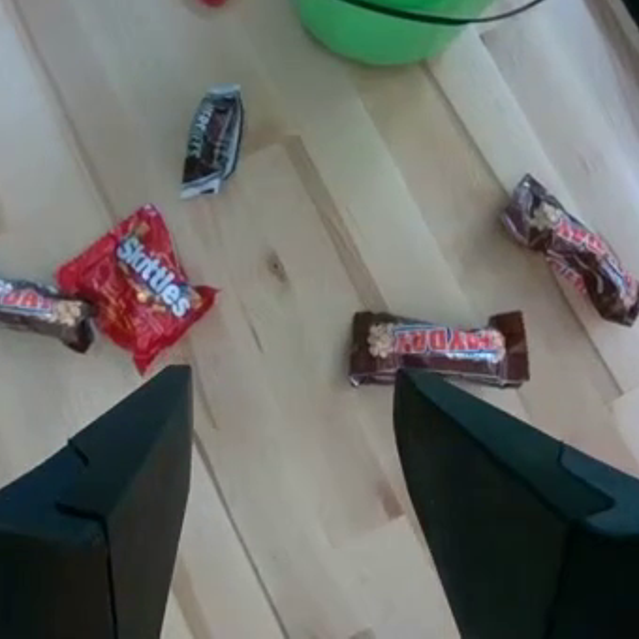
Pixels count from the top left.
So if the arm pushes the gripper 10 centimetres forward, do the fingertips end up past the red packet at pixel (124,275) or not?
nope
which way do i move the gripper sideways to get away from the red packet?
right
